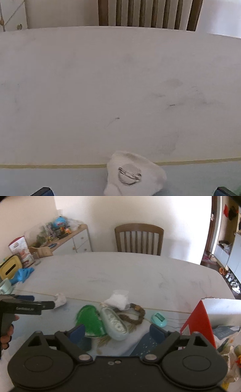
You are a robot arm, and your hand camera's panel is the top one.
[request] Find the depth of the worktop at 70,81. Round it.
[reply] 33 cm
[request] What margin of depth does the spot at 85,104 have over the white plush tooth at 131,183? Round it.
[reply] 10 cm
[request] How far into the scene is the spot at 202,10, counting from the camera? Round it.
[reply] 111 cm
